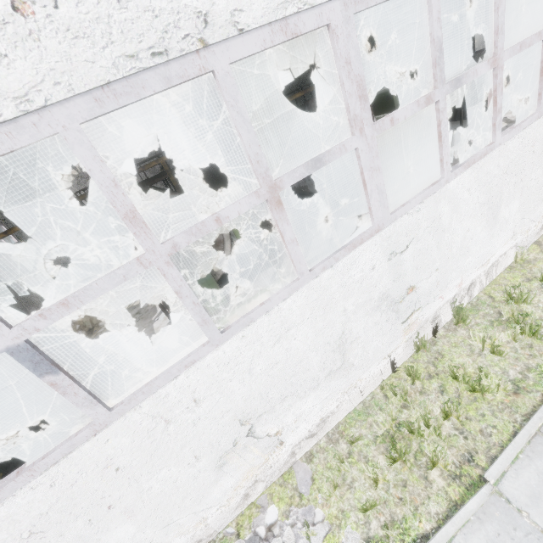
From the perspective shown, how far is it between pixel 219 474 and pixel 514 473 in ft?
12.0

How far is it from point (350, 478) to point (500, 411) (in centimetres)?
231

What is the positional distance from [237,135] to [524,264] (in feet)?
21.5

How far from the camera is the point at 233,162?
17.3 m

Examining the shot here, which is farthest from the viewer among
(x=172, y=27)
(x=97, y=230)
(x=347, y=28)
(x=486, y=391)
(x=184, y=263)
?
(x=97, y=230)

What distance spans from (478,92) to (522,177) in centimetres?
1340

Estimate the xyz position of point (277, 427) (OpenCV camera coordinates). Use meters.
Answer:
(0.09, 2.23, 3.88)

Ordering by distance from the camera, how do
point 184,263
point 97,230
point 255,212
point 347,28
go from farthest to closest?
point 97,230 > point 255,212 > point 184,263 > point 347,28

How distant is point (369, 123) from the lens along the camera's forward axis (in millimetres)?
3152

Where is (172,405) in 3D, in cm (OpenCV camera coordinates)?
(-108, 146, 297)

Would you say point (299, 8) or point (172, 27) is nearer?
point (172, 27)

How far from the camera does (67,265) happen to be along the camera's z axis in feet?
57.1

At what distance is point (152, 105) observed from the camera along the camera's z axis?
14.1m

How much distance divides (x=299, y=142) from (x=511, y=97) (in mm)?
13470

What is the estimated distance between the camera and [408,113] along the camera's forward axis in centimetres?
338

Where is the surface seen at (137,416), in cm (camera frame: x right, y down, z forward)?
(-139, 150, 281)

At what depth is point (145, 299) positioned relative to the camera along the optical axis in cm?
1170

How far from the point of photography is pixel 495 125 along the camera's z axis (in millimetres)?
4305

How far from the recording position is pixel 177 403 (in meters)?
3.00

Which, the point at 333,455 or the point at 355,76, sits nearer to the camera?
the point at 355,76

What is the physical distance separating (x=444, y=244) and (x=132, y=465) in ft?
17.4

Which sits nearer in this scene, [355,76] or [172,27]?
[172,27]

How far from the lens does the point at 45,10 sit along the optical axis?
172 centimetres
